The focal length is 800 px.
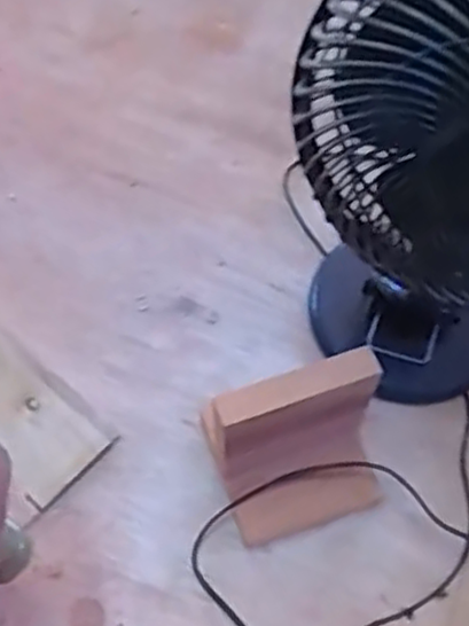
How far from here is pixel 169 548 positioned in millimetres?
542

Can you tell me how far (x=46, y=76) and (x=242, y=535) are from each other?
0.433 metres

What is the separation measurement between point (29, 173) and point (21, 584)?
0.330m

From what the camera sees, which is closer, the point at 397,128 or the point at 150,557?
the point at 397,128

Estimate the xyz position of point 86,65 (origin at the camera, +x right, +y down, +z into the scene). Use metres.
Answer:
(-0.131, -0.218, 0.724)

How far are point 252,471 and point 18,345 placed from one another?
200mm

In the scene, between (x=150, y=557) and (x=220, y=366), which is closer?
(x=150, y=557)

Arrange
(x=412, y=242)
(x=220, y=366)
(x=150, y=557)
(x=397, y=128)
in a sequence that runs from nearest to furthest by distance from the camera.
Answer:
(x=397, y=128) < (x=412, y=242) < (x=150, y=557) < (x=220, y=366)

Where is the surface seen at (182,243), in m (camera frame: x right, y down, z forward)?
(-0.042, -0.055, 0.651)

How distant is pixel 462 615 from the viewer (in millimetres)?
532

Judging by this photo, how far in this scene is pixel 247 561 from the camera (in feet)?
1.771

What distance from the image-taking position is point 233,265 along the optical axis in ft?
2.125

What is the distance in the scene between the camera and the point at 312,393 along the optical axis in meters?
0.471

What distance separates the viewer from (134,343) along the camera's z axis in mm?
609

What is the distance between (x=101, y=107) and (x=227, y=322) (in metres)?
0.224

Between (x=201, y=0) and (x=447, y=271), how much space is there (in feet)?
1.347

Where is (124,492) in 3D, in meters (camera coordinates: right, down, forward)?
(-0.077, 0.126, 0.558)

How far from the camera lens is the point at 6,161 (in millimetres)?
676

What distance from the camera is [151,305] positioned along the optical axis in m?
0.624

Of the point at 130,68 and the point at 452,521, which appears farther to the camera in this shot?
the point at 130,68

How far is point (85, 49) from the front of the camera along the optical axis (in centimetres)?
73.2

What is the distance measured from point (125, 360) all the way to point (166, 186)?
163mm

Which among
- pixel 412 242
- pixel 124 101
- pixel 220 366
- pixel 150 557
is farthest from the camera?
pixel 124 101
